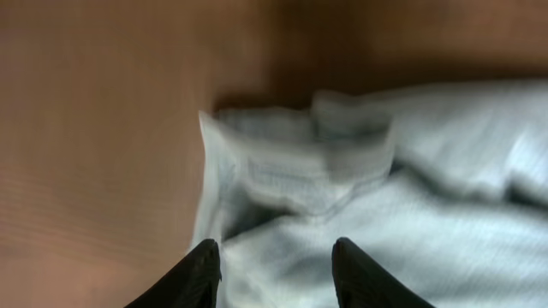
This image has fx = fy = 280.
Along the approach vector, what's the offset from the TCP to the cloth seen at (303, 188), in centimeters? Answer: The axial distance from the jaws to the cloth seen at (303, 188) is 7.4 centimeters.
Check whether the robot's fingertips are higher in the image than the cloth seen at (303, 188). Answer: No.
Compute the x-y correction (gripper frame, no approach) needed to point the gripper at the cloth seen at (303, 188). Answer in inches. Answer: The sideways and vertical offset from the gripper's axis to the cloth seen at (303, 188) is 0.7 inches to the right and 0.9 inches down.
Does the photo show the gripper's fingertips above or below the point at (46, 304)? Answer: In the photo, the gripper's fingertips are above the point at (46, 304).
